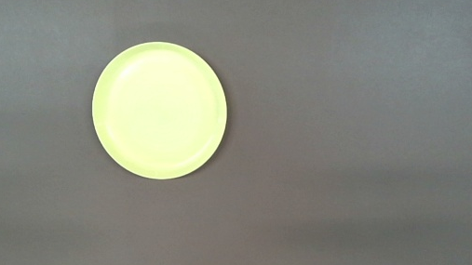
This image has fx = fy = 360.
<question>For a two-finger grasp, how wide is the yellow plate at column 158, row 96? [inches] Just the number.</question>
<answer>7.3</answer>
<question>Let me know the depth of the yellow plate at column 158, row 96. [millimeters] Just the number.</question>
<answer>496</answer>
